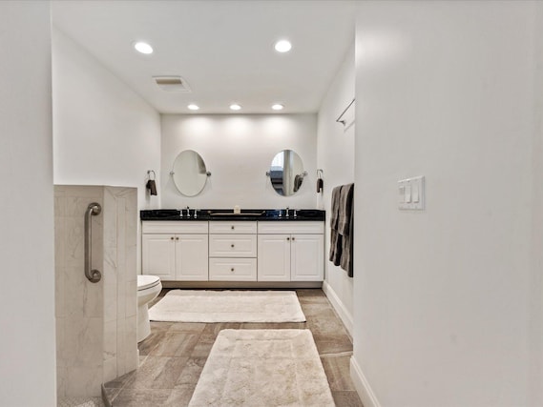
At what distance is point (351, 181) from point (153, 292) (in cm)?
169

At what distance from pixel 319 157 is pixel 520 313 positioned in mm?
3581

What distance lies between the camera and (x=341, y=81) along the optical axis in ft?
9.19

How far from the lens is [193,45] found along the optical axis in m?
2.44

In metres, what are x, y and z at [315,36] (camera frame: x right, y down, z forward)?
(0.33, -1.25, 2.34)

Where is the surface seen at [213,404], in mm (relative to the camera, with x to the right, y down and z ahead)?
(-290, 1001, 1545)

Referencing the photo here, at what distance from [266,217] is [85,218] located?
2275 mm

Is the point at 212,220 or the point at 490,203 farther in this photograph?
the point at 212,220

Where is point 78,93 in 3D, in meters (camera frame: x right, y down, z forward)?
(-1.52, -0.87, 2.44)

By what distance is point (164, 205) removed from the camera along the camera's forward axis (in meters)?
4.33

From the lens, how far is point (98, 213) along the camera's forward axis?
5.39 ft

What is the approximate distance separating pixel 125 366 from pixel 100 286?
543 mm

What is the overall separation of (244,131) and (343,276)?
247 centimetres

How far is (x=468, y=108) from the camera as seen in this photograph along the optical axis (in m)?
0.77

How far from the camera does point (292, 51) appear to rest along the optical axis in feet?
8.43

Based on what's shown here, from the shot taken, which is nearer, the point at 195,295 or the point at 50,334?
the point at 50,334

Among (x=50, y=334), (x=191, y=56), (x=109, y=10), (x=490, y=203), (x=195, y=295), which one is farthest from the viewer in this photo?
(x=195, y=295)

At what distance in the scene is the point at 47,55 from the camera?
32.7 inches

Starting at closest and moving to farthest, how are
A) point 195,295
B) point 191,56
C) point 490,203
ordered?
point 490,203 → point 191,56 → point 195,295

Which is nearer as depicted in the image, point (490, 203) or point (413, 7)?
point (490, 203)

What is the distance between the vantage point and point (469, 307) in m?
0.76

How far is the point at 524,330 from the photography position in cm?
59

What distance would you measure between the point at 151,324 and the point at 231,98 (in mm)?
2549
